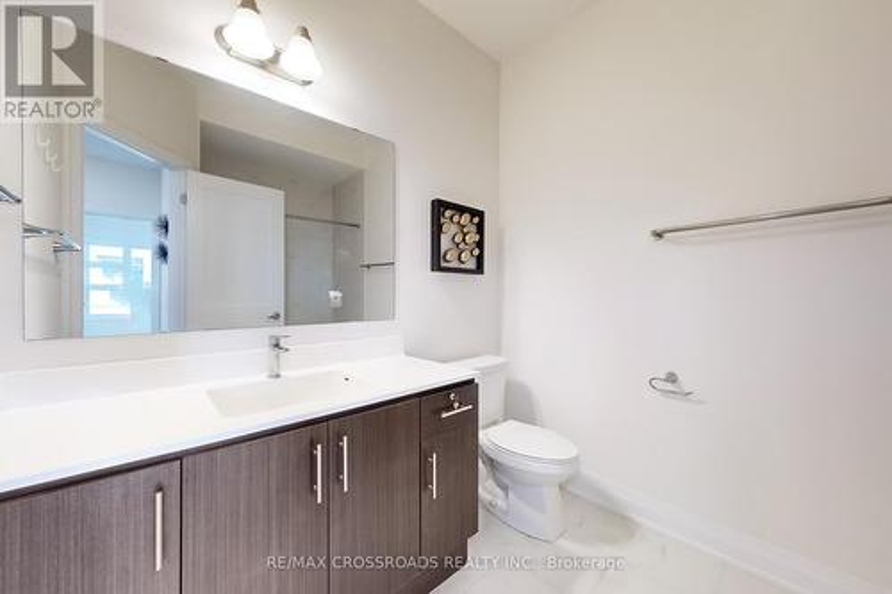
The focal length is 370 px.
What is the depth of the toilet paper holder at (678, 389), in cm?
174.2
